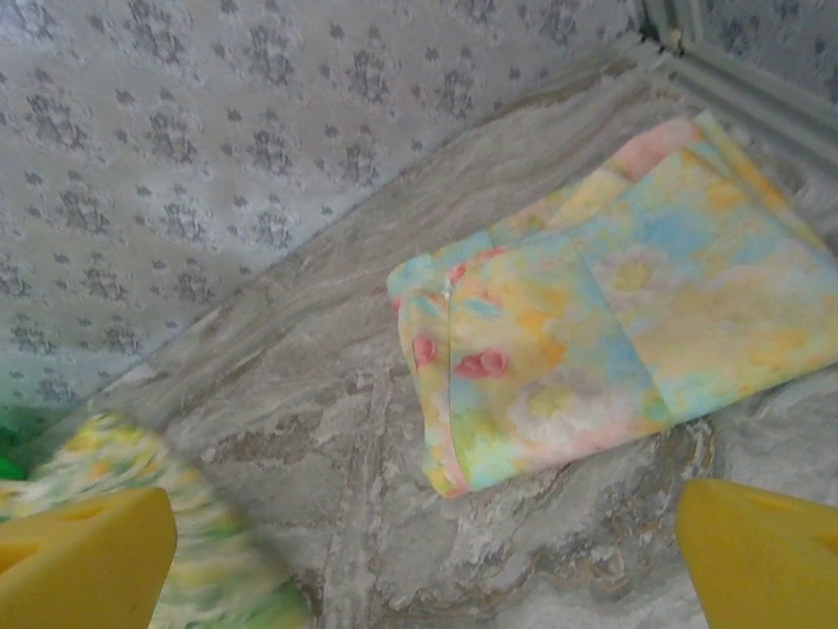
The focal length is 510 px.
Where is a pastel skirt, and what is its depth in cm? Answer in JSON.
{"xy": [589, 326], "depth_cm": 29.3}
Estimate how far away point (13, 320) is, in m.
0.536
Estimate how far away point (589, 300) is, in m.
0.304
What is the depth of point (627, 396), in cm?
25.1
